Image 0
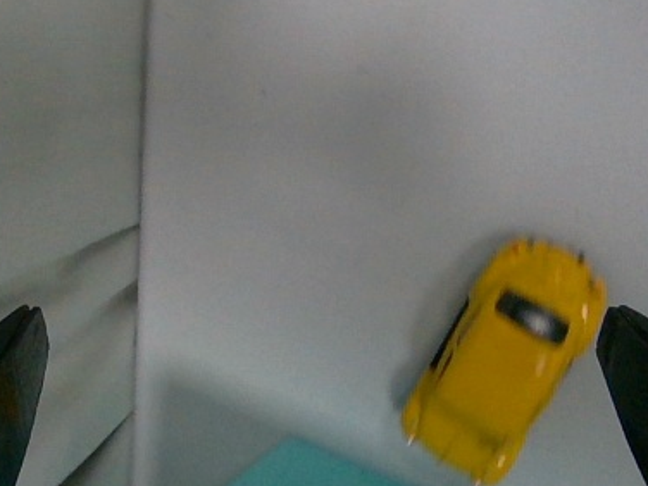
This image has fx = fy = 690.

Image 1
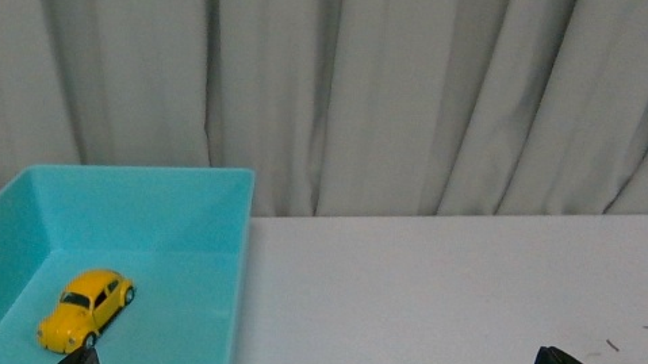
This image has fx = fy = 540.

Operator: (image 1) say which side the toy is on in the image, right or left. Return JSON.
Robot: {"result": "left"}
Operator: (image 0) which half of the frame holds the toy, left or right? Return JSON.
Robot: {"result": "right"}
